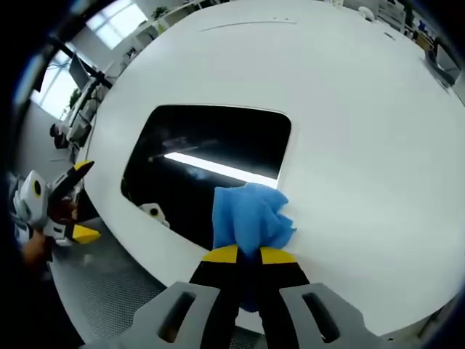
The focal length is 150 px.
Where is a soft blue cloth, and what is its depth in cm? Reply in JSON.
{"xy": [248, 221], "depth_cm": 10.2}
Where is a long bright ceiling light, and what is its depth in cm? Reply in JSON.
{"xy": [228, 171], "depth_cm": 15.4}
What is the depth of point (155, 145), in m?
0.195
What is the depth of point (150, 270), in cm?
15.4
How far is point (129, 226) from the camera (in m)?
0.180
